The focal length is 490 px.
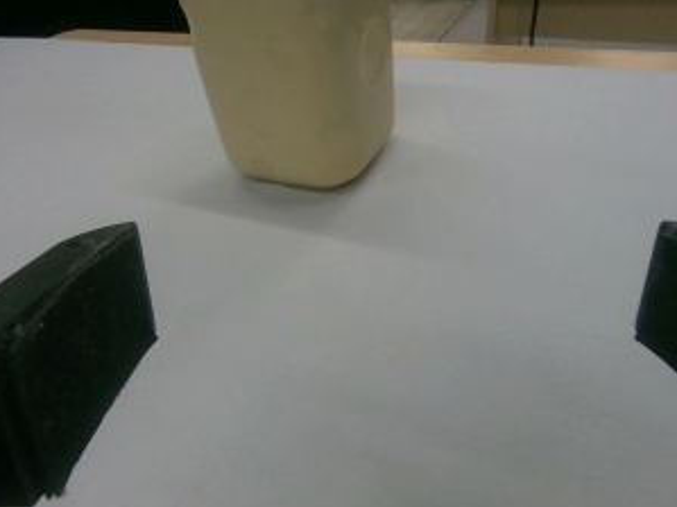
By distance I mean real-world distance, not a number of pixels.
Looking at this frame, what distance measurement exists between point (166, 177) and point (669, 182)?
0.280m

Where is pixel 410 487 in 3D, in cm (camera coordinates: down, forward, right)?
(6.9, 14.4, 2.1)

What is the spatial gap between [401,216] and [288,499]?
0.471 ft

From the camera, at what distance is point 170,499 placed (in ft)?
0.497

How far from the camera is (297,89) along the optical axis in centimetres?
22.7

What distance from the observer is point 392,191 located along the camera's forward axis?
0.868ft

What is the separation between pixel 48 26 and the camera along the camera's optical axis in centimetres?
126.4

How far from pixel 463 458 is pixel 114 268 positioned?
0.117 metres

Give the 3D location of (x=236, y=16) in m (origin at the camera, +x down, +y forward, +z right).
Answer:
(-0.104, 0.216, -0.044)

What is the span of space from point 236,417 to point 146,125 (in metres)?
0.269

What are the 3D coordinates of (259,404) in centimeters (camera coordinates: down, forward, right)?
(5.3, 17.3, -2.7)

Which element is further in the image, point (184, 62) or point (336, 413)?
point (184, 62)

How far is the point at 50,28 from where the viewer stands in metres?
1.267

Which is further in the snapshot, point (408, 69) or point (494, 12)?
point (494, 12)

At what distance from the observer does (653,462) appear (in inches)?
5.46

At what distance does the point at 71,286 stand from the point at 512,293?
0.549 feet

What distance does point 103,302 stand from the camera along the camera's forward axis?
3.03 inches

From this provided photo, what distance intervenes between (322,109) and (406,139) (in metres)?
0.089

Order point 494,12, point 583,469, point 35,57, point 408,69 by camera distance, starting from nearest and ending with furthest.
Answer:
point 583,469 → point 408,69 → point 35,57 → point 494,12

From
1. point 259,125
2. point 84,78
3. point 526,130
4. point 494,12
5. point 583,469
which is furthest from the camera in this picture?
point 494,12

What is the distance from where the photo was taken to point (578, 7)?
51.97 inches

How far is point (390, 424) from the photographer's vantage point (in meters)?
0.161

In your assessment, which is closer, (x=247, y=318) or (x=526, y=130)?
(x=247, y=318)
